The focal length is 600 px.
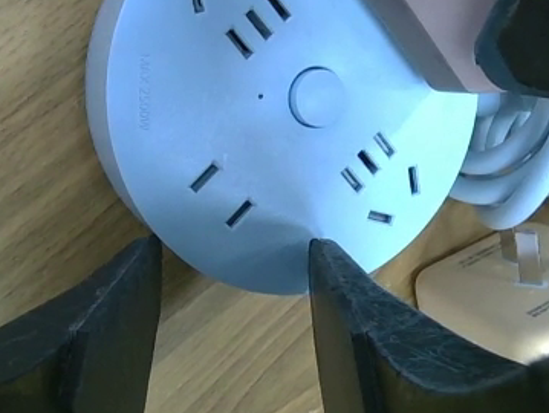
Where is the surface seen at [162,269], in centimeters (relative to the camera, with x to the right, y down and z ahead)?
(-3.2, 1.8, 16.9)

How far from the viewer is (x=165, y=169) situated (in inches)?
5.21

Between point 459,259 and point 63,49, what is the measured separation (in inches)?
5.60

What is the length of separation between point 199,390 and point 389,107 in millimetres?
101

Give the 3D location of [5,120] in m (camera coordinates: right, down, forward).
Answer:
(-0.065, -0.021, 0.142)

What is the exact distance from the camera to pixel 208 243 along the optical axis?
0.461ft

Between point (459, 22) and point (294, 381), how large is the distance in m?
0.126

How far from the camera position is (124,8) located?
0.121m

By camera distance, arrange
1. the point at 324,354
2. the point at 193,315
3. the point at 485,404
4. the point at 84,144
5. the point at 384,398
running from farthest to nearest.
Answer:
the point at 193,315 → the point at 84,144 → the point at 324,354 → the point at 384,398 → the point at 485,404

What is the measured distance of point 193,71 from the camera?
0.129m

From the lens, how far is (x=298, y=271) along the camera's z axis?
151 millimetres

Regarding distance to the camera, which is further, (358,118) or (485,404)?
(358,118)

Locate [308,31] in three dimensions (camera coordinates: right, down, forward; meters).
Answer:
(0.008, -0.041, 0.138)

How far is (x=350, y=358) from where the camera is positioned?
91 mm

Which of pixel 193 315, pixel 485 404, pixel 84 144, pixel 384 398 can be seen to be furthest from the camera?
pixel 193 315

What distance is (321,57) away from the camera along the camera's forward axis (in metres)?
0.140

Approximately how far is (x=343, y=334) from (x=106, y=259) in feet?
0.274

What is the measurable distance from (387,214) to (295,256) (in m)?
0.028

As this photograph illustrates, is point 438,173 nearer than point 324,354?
No

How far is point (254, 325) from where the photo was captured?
7.34 inches

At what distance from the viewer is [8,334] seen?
8.7 centimetres

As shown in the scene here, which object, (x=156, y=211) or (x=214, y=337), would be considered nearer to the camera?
(x=156, y=211)
